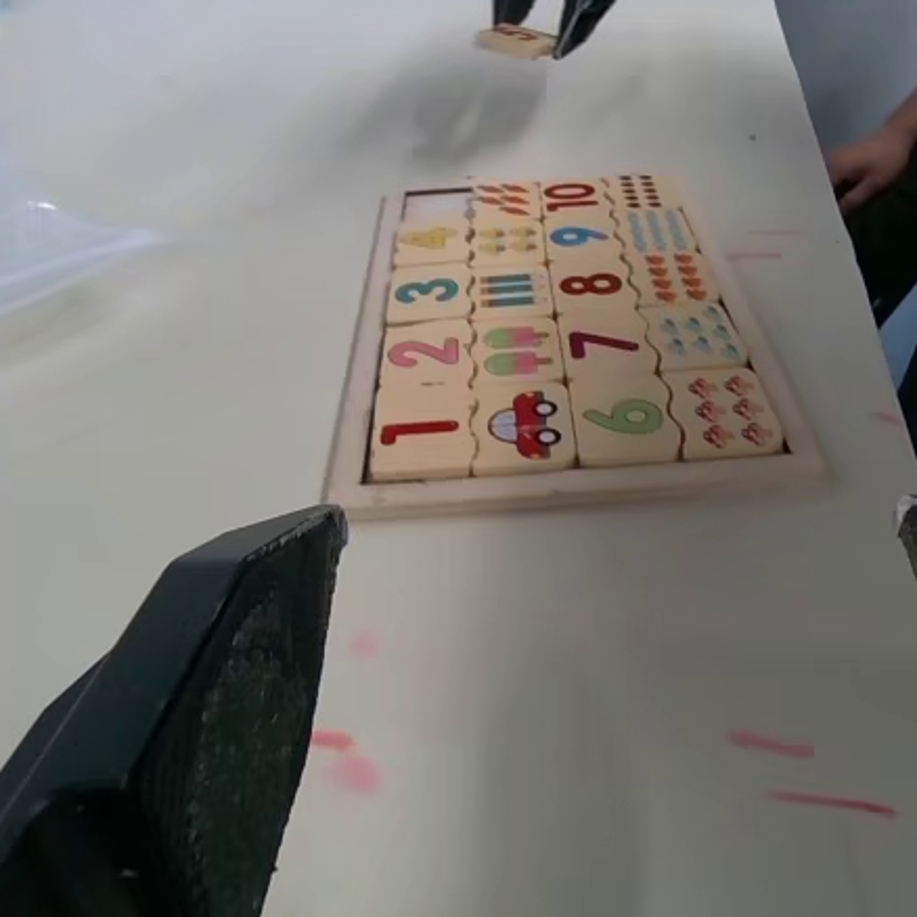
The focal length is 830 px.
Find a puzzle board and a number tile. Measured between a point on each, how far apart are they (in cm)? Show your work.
Puzzle board: pixel (557, 348), depth ~ 25.8 cm
Number tile: pixel (423, 423), depth ~ 22.9 cm
Gap across the image ~ 4.5 cm
Depth gap = 25.8 - 22.9 = 2.9 cm
Total distance = sqrt(gap across the image**2 + depth gap**2) = sqrt(4.5**2 + 2.9**2) = 5.4 cm
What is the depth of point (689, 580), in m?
0.19
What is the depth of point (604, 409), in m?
0.23
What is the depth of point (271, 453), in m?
0.23
